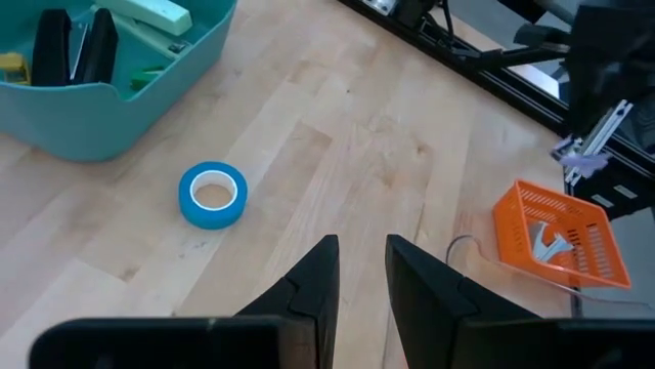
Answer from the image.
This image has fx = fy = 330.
Q: my fingertips and the blue tape roll: how far apart? (in m)
A: 0.25
